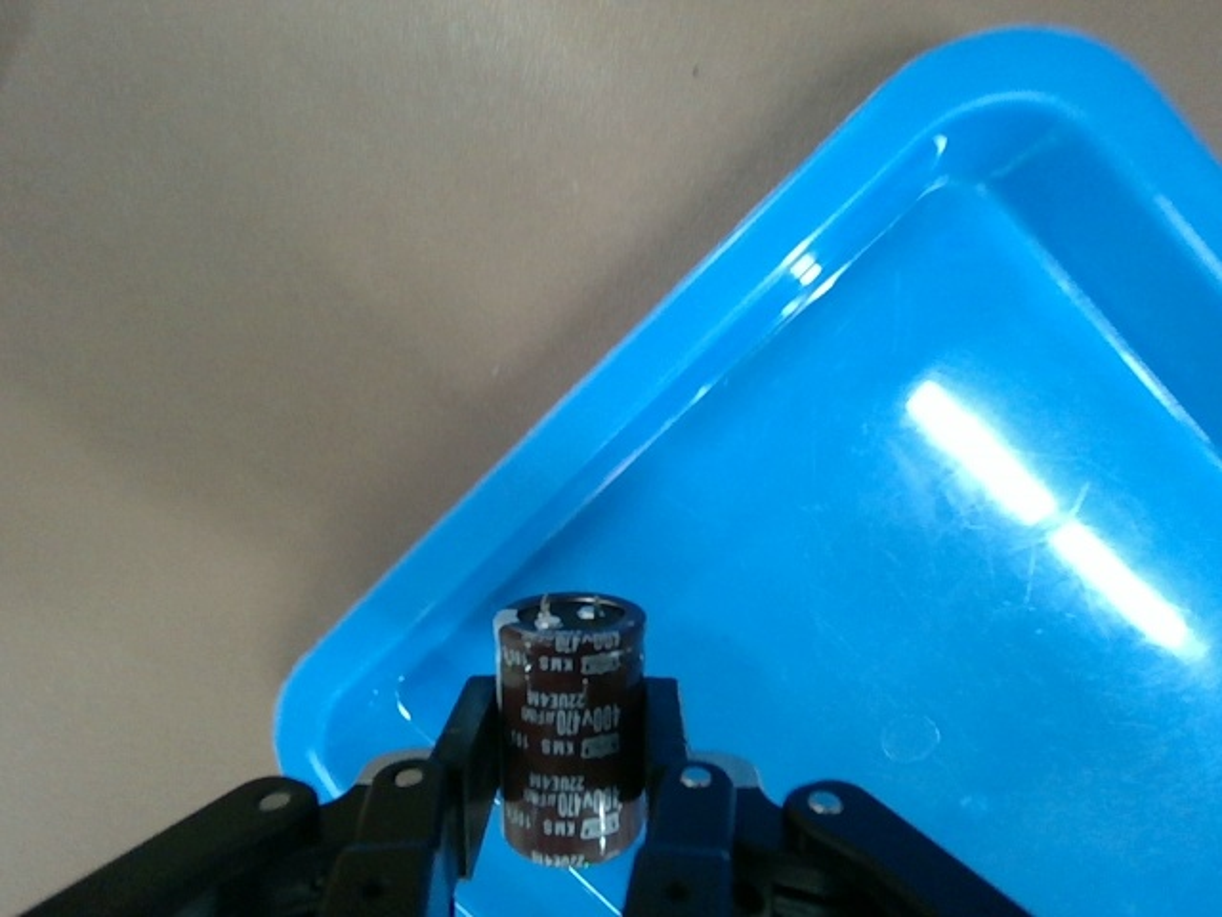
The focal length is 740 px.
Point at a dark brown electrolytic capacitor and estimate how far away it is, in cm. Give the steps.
Location: (569, 648)
Edge pixels: (569, 593), (569, 866)
Span in the image = 866 − 593 = 273 px
Actual span ≈ 5.2 cm
Distance = focal length × actual span / span in the image = 740 × 5.2 / 273 = 14.1 cm
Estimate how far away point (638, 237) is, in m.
0.188
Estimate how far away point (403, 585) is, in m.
0.179
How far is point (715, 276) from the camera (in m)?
0.156
